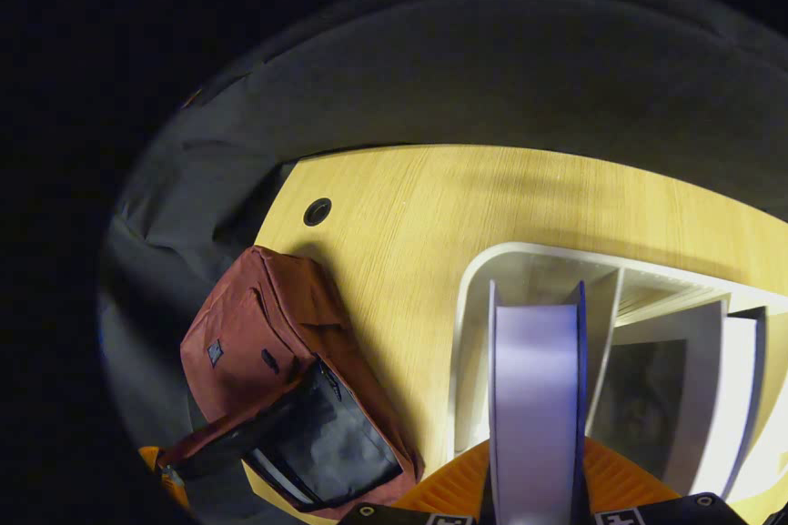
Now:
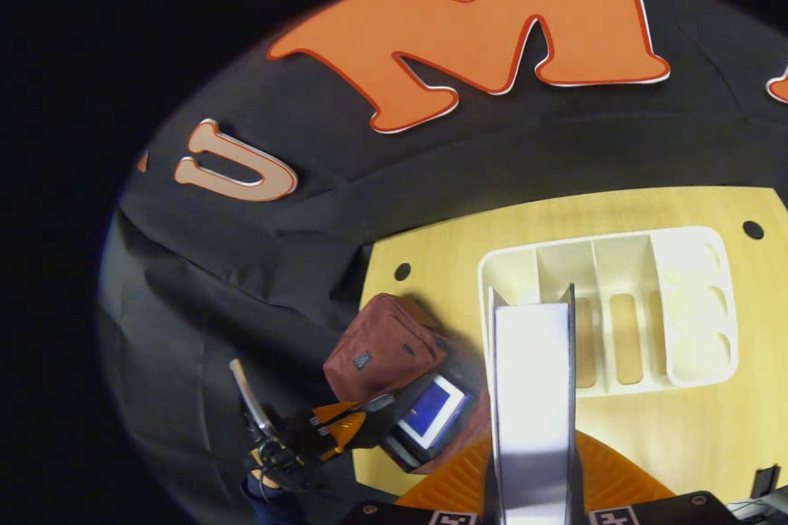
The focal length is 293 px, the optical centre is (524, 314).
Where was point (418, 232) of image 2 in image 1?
[360, 155]
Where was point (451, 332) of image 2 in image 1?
[367, 340]
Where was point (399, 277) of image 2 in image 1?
[310, 219]
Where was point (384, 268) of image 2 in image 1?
[294, 203]
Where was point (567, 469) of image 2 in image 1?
on the gripper
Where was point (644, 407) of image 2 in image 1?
hidden
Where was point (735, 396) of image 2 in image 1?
hidden
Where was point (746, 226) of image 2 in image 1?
out of view
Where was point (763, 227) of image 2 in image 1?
out of view
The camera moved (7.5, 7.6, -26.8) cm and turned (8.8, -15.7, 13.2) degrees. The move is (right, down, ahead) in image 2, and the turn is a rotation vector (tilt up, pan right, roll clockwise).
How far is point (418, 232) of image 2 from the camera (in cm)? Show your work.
In image 1: (360, 155)
Lens distortion: too large to triangulate
Depth by eye ≈ 74.1 cm
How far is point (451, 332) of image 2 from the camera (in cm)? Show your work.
In image 1: (367, 340)
Lens distortion: too large to triangulate
Depth by eye ≈ 61.8 cm
